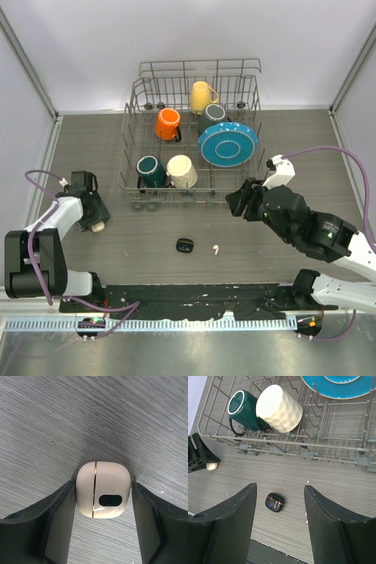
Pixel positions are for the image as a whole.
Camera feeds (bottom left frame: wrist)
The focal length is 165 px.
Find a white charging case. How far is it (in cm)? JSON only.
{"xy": [103, 497], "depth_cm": 12.9}
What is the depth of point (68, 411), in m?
0.121
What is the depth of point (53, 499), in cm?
9.7
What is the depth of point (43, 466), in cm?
14.2
